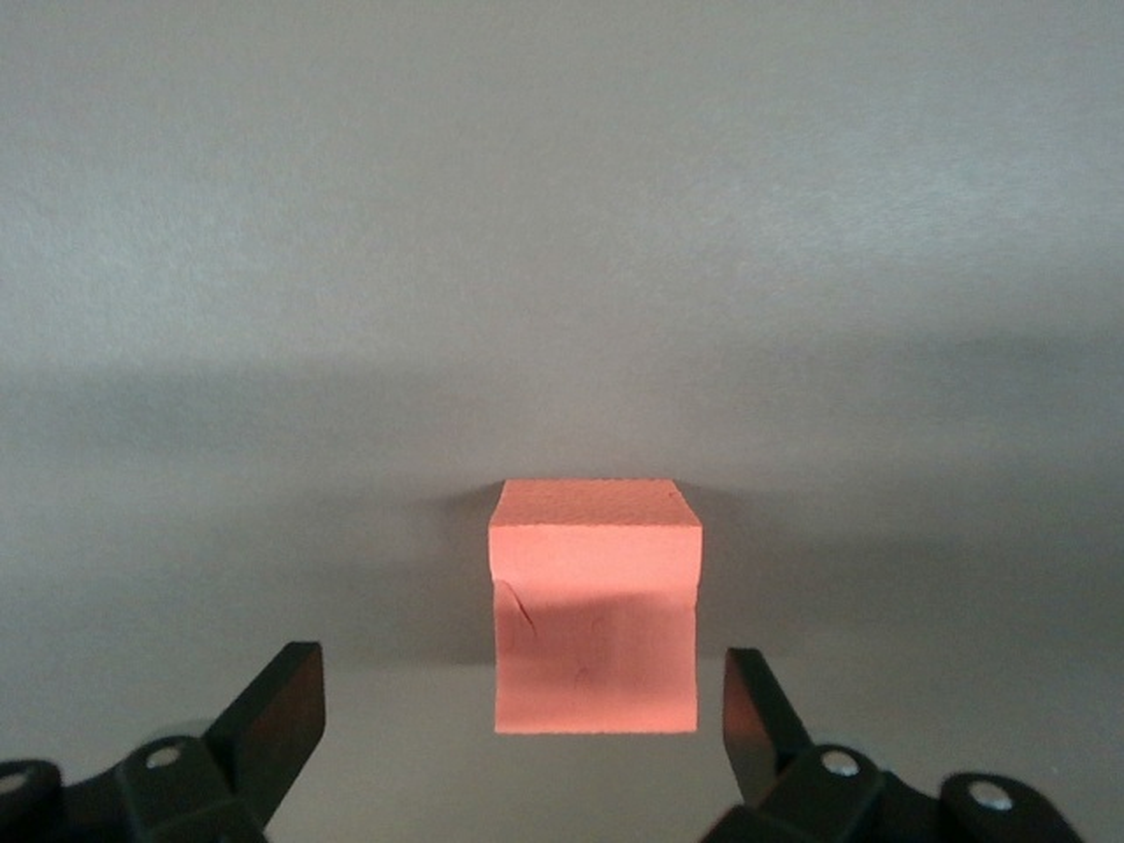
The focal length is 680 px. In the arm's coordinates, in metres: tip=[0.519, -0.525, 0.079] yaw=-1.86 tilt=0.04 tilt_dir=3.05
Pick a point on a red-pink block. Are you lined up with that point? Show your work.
Red-pink block: pixel (594, 557)
Spot straight below the gripper: (529, 641)
Gap right in the picture ≈ 0.018 m
Gap up in the picture ≈ 0.023 m
Picture right, in the arm's axes = (cos(yaw), sin(yaw)) = (cos(-1.86), sin(-1.86)) = (-0.285, -0.958)
Picture up, in the arm's axes = (-sin(yaw), cos(yaw)) = (0.958, -0.285)
Move = gap right × picture right + gap up × picture up = 0.018 × (-0.285, -0.958) + 0.023 × (0.958, -0.285) = (0.017, -0.024) m
Target = tip + move = (0.519, -0.525) + (0.017, -0.024) = (0.536, -0.549) m
Distance to move = √(0.017² + (-0.024)²) = 0.029 m
Lined up (within 0.02 m)? 0.029 ≥ 0.02, so no
